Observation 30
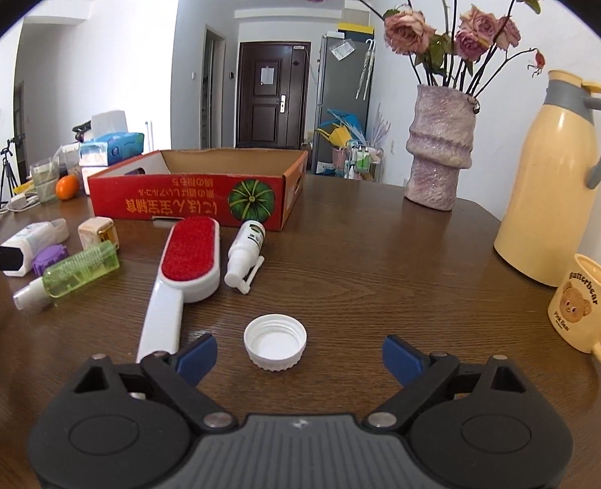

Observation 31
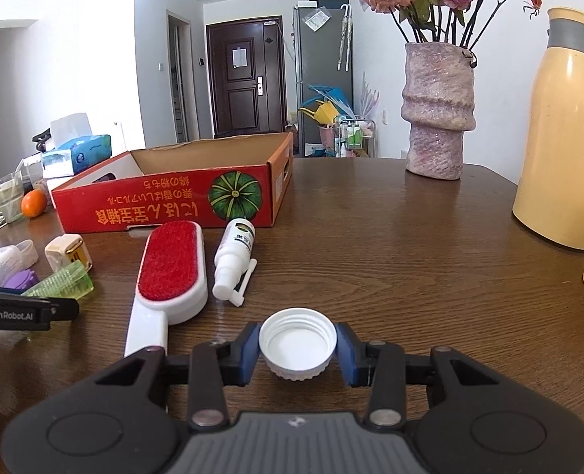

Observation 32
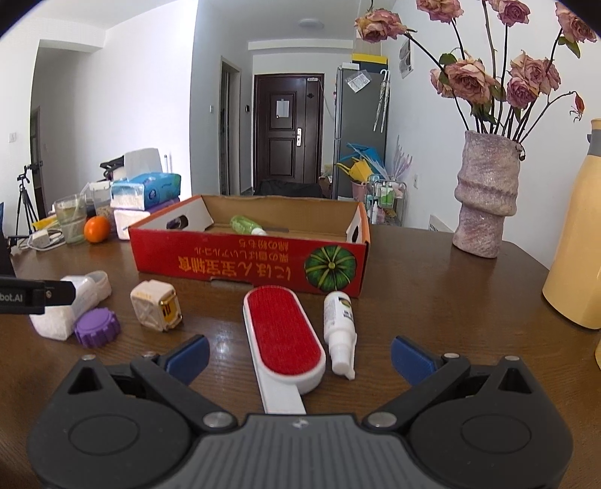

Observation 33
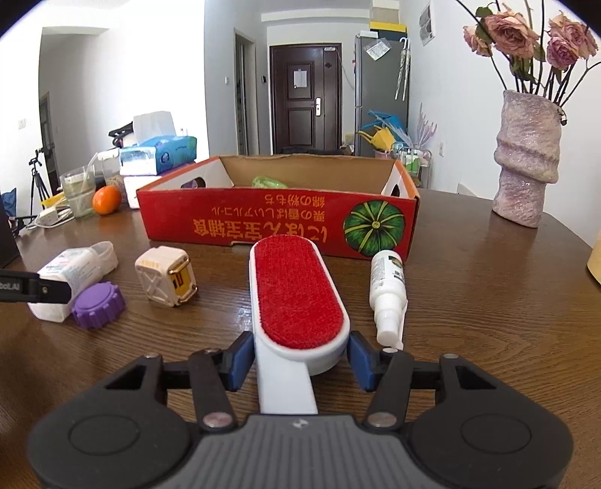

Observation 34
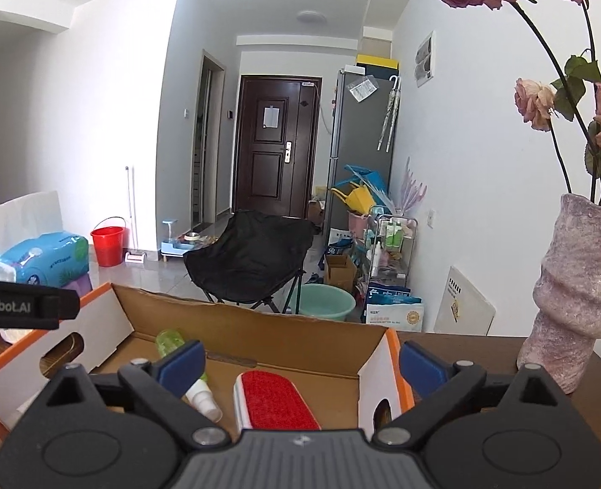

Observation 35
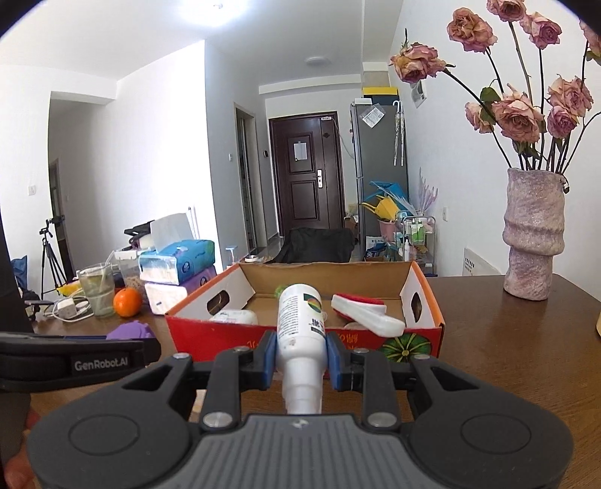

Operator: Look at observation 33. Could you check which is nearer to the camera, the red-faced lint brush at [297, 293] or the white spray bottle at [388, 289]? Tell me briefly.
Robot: The red-faced lint brush.
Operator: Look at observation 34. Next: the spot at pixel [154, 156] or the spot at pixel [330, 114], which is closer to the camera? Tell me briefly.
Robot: The spot at pixel [154, 156], by the look of it.
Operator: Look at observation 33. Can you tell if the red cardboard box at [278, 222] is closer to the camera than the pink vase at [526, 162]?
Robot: yes
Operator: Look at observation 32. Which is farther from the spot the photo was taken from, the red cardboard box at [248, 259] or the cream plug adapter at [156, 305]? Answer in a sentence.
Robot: The red cardboard box is more distant.
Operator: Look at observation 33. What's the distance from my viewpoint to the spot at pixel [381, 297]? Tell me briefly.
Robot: 0.6 ft or so.
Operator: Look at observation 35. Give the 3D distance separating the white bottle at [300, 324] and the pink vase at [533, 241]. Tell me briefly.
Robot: Around 1.5 ft, point to point.
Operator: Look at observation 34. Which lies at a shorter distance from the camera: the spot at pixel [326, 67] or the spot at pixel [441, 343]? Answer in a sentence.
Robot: I'd say the spot at pixel [441, 343].
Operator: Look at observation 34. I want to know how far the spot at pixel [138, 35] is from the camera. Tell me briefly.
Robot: Depth: 6.7 ft.
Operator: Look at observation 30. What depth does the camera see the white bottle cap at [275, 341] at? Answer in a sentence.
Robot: The white bottle cap at [275, 341] sits about 0.6 ft away.
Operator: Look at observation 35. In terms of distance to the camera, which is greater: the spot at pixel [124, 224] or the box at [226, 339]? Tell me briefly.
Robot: Probably the spot at pixel [124, 224].
